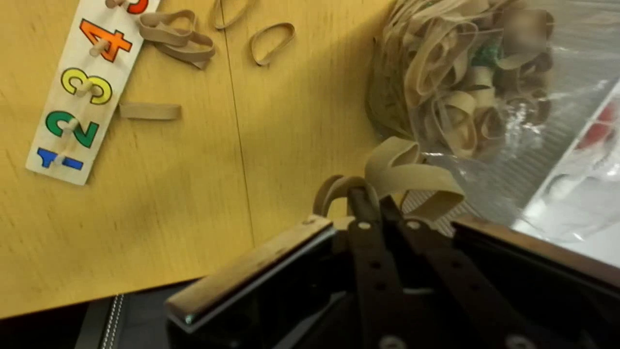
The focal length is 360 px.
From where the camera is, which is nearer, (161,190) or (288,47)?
(288,47)

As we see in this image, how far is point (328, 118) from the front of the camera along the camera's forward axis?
0.411 meters

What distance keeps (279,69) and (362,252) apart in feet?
0.979

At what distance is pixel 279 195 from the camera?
0.447 metres

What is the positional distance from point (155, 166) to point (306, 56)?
20.2 centimetres

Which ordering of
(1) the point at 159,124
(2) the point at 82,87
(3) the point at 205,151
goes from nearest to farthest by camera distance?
(2) the point at 82,87 < (1) the point at 159,124 < (3) the point at 205,151

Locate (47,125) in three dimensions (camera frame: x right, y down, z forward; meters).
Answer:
(-0.244, -0.046, 0.332)

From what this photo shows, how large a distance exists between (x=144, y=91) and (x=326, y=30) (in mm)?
191

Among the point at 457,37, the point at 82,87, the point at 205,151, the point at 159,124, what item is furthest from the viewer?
the point at 205,151

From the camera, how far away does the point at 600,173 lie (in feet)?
1.613

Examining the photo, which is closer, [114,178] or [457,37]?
[457,37]

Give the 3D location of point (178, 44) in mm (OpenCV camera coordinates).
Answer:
(-114, -114, 311)

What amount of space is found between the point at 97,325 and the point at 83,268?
0.092 metres

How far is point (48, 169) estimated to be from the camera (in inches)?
13.84

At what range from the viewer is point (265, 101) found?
0.383m

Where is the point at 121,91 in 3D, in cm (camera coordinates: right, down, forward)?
(-17.6, -7.8, 33.4)

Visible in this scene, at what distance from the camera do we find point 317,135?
41.8 centimetres

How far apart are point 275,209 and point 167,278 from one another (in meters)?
0.171

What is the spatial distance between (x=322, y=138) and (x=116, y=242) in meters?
0.274

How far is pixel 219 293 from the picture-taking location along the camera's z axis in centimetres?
9.1

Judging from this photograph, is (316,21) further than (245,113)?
No

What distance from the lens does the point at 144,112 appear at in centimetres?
35.4

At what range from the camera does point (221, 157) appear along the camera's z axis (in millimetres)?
403
